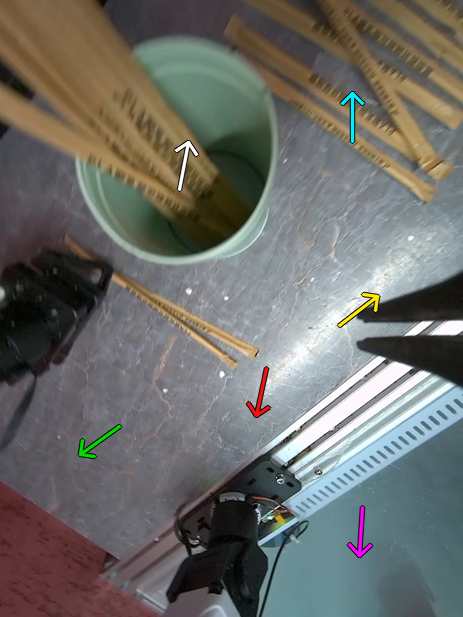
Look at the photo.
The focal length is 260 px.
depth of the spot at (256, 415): 13.7 inches
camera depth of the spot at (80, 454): 15.4 inches
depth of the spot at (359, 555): 15.0 inches
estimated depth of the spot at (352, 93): 10.5 inches
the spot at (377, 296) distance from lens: 11.9 inches
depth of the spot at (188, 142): 7.0 inches
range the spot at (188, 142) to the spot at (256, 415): 12.3 inches
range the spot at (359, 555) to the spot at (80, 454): 17.2 inches
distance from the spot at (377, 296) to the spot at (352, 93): 7.9 inches
